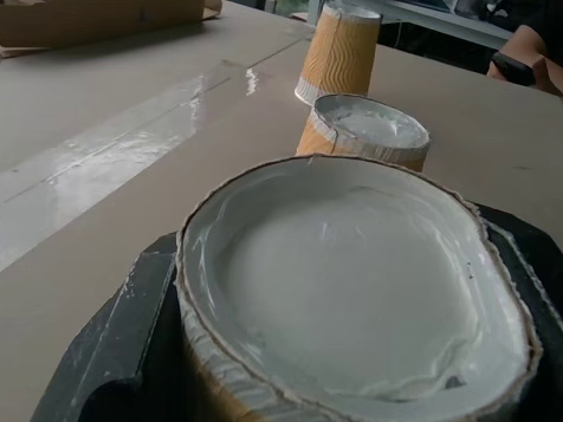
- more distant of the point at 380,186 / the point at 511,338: point at 380,186
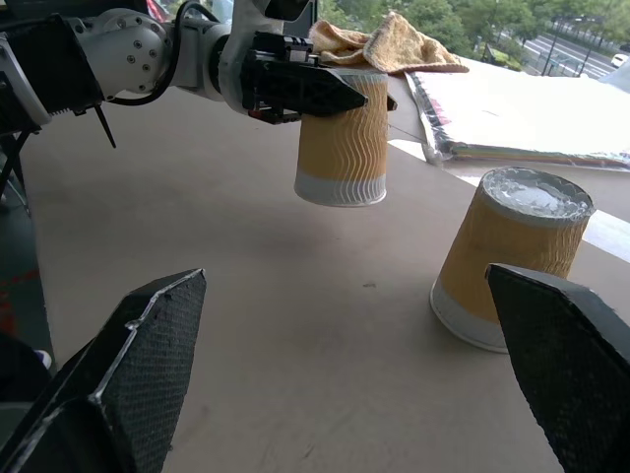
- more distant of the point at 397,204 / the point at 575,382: point at 397,204
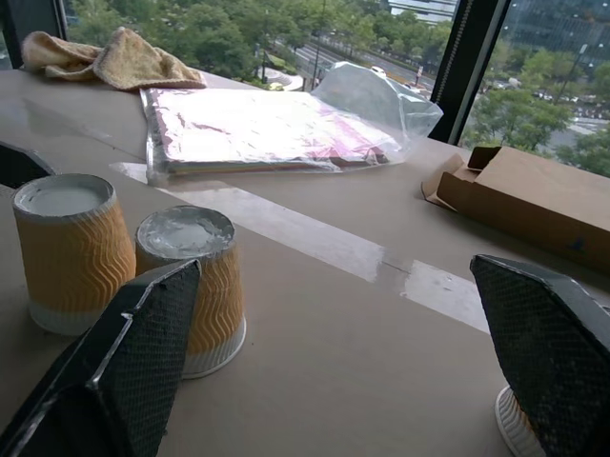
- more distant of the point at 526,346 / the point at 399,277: point at 399,277
